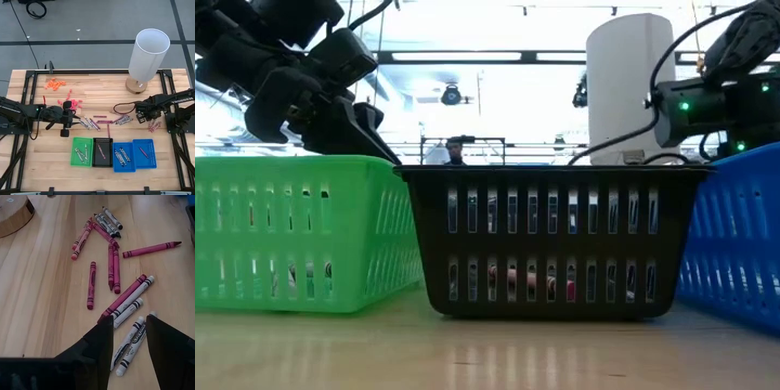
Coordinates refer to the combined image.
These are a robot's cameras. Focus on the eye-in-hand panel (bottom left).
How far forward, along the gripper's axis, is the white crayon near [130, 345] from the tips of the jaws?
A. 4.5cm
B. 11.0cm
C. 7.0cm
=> C. 7.0cm
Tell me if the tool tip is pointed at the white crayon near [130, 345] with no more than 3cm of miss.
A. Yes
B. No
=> B. No
